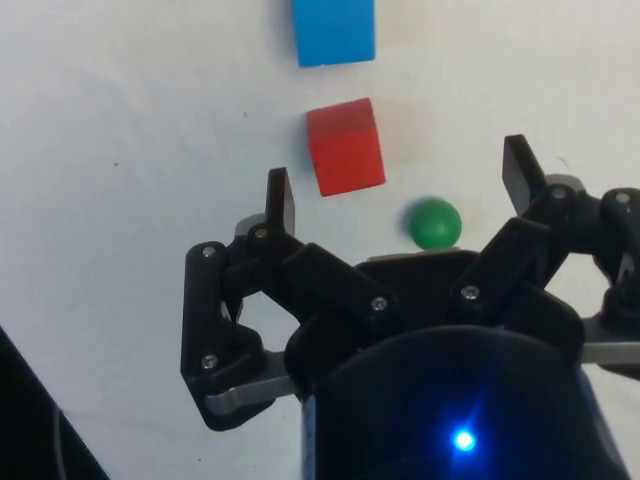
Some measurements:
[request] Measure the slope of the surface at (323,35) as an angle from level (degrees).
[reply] 1 deg
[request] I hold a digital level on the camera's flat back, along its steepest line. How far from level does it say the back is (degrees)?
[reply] 37 deg
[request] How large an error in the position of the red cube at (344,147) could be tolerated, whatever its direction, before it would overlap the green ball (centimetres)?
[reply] 5.9 cm
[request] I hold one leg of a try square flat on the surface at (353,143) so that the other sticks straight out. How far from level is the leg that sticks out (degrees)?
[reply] 90 deg
